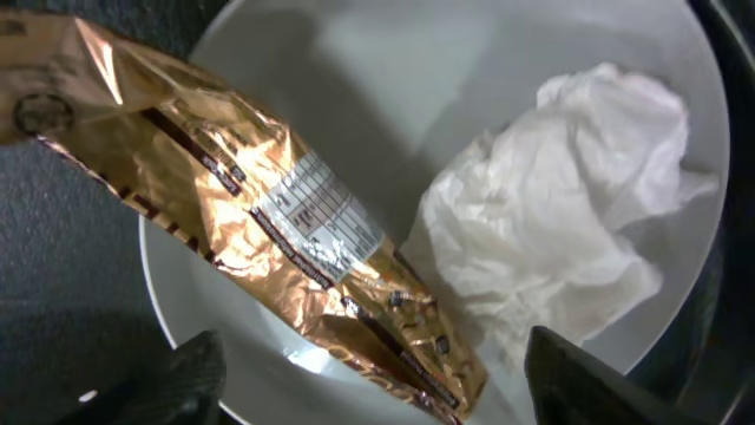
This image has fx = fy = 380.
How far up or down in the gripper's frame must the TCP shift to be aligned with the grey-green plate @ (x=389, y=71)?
Up by 5.9 centimetres.

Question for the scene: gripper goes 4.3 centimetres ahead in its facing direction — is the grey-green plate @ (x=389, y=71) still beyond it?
Yep.

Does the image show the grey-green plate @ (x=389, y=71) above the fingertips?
Yep.

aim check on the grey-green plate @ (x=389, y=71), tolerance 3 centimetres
Nope.

